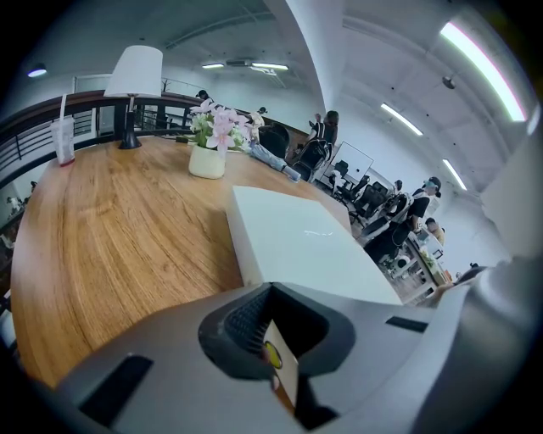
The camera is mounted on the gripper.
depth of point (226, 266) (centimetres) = 16.5
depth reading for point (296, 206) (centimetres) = 25.2
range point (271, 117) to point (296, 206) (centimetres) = 491.9
